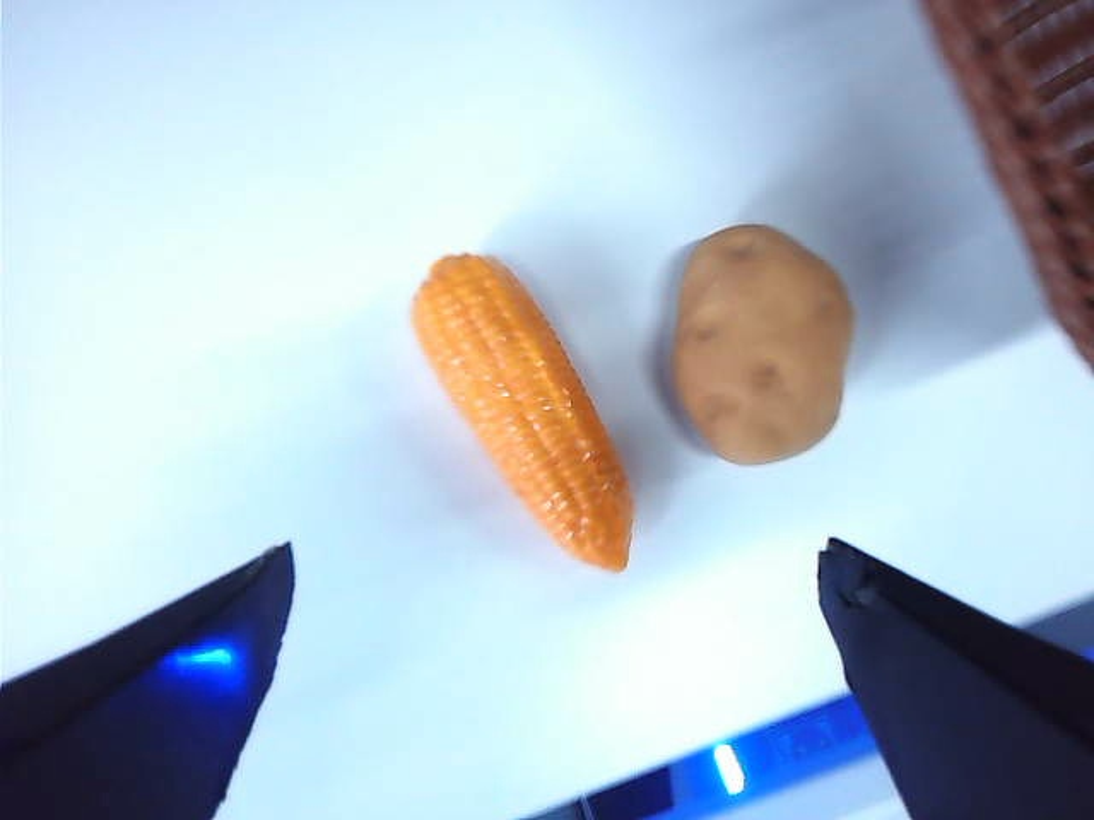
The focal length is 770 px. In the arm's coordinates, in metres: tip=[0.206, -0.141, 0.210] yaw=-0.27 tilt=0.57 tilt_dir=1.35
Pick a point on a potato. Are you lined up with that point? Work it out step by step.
Potato: pixel (764, 316)
Spot straight below the gripper: (576, 574)
Offset right in the image ≈ 0.067 m
Offset up in the image ≈ 0.087 m
Image right, in the arm's axes = (cos(yaw), sin(yaw)) = (cos(-0.27), sin(-0.27)) = (0.964, -0.267)
Image up, in the arm's axes = (-sin(yaw), cos(yaw)) = (0.267, 0.964)
Move = offset right · image right + offset up · image up = 0.067 · (0.964, -0.267) + 0.087 · (0.267, 0.964) = (0.088, 0.066) m
Goal = tip + move = (0.206, -0.141) + (0.088, 0.066) = (0.294, -0.075) m
Distance to move = √(0.088² + 0.066²) = 0.110 m
Lined up (within 0.02 m)? 0.110 ≥ 0.02, so no
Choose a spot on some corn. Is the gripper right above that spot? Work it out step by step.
Corn: pixel (496, 354)
Spot straight below the gripper: (576, 574)
Offset right in the image ≈ -0.027 m
Offset up in the image ≈ 0.078 m
Image right, in the arm's axes = (cos(yaw), sin(yaw)) = (cos(-0.27), sin(-0.27)) = (0.964, -0.267)
Image up, in the arm's axes = (-sin(yaw), cos(yaw)) = (0.267, 0.964)
Move = offset right · image right + offset up · image up = -0.027 · (0.964, -0.267) + 0.078 · (0.267, 0.964) = (-0.005, 0.082) m
Goal = tip + move = (0.206, -0.141) + (-0.005, 0.082) = (0.201, -0.059) m
Distance to move = √((-0.005)² + 0.082²) = 0.082 m
Lined up (within 0.02 m)? 0.082 ≥ 0.02, so no
